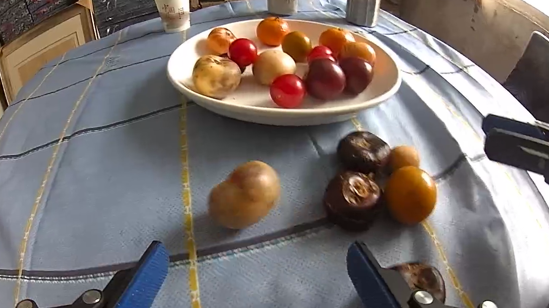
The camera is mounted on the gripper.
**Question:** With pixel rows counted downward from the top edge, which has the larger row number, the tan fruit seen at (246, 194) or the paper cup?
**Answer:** The tan fruit.

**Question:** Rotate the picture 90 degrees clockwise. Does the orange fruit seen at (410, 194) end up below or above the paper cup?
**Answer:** Below.

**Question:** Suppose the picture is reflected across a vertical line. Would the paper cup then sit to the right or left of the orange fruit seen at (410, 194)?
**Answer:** Right.

